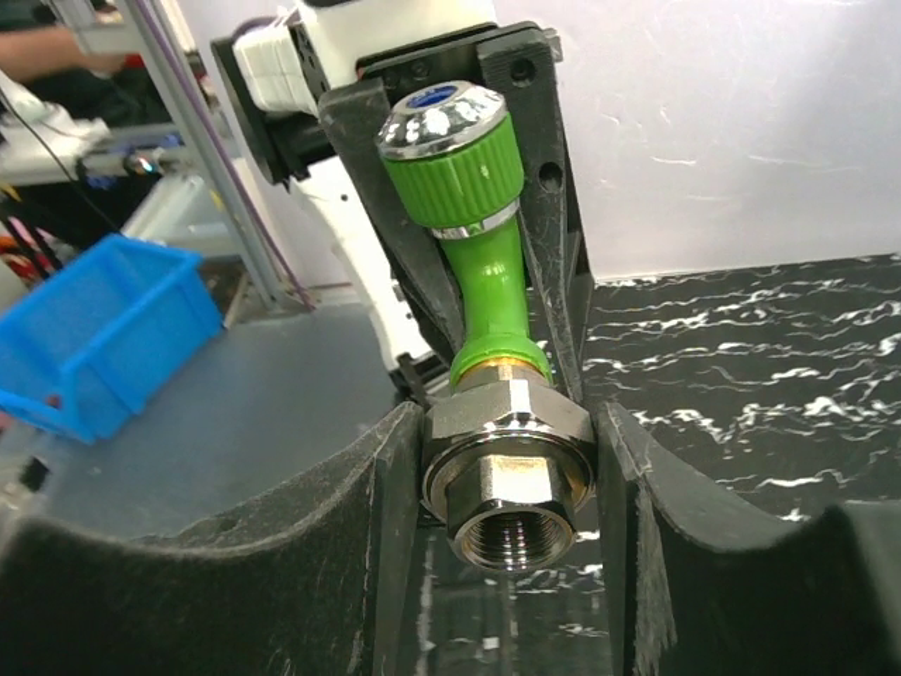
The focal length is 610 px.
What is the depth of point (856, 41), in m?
0.699
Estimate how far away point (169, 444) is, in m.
0.694
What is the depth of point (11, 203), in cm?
137.1
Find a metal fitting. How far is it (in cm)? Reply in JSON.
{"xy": [508, 433], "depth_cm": 12.7}
